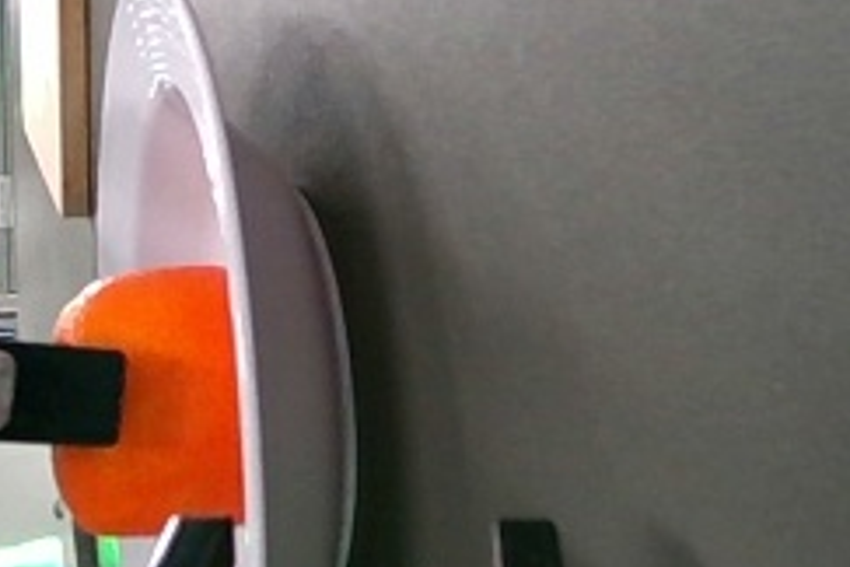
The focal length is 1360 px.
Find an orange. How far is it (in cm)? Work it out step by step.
Position in the image: (176, 460)
Endpoints: (134, 269), (152, 535)
Size in pixels = sqrt((152 - 134)^2 + (535 - 269)^2) = 267 px
Real size: about 6.0 cm
Distance = focal length * real size / size in pixels = 1360 * 6.0 / 267 = 30.6 cm
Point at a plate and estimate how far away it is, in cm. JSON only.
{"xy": [239, 197], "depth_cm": 25.6}
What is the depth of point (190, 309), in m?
0.31
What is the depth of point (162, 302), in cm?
31.1
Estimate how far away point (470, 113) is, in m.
0.23
